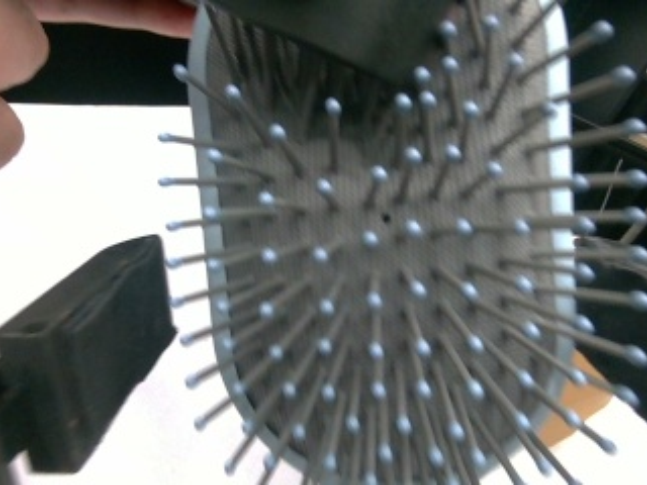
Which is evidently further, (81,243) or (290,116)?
(81,243)

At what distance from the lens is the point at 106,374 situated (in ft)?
0.22

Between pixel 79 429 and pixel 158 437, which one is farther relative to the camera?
pixel 158 437

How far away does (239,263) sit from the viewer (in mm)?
87

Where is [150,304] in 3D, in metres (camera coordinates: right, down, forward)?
(-0.031, 0.011, 0.078)

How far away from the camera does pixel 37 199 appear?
280mm

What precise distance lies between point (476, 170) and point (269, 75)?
0.05 meters

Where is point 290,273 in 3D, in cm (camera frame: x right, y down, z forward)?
(-0.7, 0.6, 8.7)

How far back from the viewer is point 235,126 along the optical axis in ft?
0.29

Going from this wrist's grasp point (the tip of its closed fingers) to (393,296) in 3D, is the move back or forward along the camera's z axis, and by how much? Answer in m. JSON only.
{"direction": "back", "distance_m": 0.027}

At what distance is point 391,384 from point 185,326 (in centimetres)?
17.3

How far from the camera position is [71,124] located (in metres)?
0.37

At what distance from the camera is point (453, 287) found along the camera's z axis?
3.34 inches

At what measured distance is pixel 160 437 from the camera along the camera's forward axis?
0.18 metres

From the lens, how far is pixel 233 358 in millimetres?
84

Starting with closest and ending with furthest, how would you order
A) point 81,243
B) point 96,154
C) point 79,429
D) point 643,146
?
point 79,429
point 81,243
point 96,154
point 643,146

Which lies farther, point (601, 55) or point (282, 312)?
point (601, 55)

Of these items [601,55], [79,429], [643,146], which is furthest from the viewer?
[601,55]

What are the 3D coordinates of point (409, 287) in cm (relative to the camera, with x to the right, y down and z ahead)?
(1.7, 0.9, 8.5)

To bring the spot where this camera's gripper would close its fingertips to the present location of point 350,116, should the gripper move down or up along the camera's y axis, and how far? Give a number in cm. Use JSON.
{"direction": "up", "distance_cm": 3.3}

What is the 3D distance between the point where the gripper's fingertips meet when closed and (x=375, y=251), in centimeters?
2.7

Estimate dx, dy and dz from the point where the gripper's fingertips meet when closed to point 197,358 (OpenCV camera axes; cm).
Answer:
(-7.3, 5.1, 10.6)

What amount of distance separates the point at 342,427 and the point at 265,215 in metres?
0.04

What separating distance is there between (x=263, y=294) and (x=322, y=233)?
16 mm

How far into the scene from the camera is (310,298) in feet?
0.28

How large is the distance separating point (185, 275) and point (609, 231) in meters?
1.61
